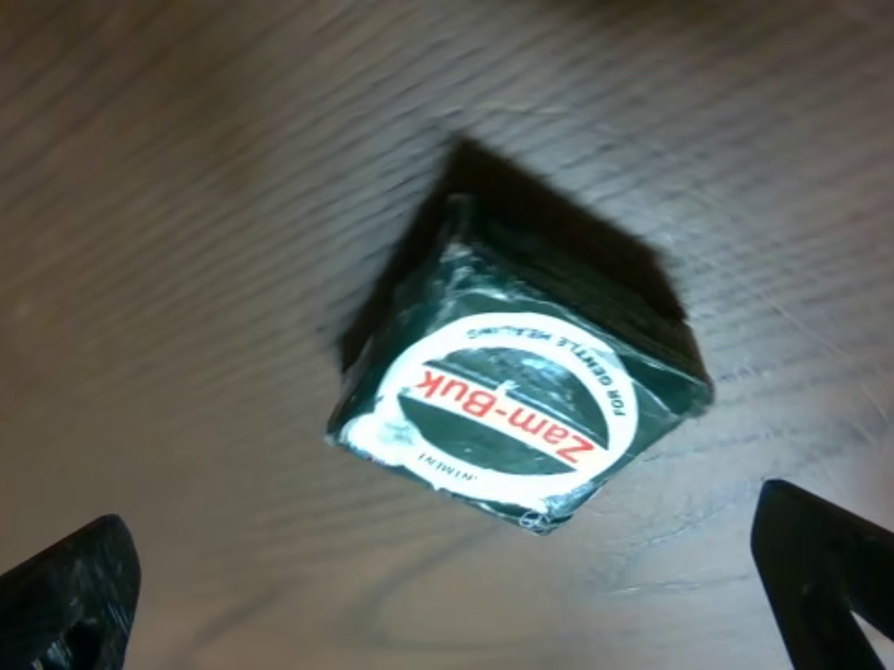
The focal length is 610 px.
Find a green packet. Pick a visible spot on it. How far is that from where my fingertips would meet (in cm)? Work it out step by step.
Where the fingertips would meet: pixel (425, 554), depth ≈ 9.5 cm
Green packet: pixel (526, 375), depth ≈ 12.3 cm
Forward = object depth - fingertip depth = 12.3 - 9.5 = 2.8 cm
Right of the fingertips ≈ 2.0 cm
Down from the fingertips ≈ -2.6 cm
Distance = √(forward² + right² + down²) = √(2.8² + 2.0² + (-2.6)²) = 4.3 cm
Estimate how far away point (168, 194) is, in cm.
13.4
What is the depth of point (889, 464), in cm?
16.1
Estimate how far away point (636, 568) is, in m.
0.20
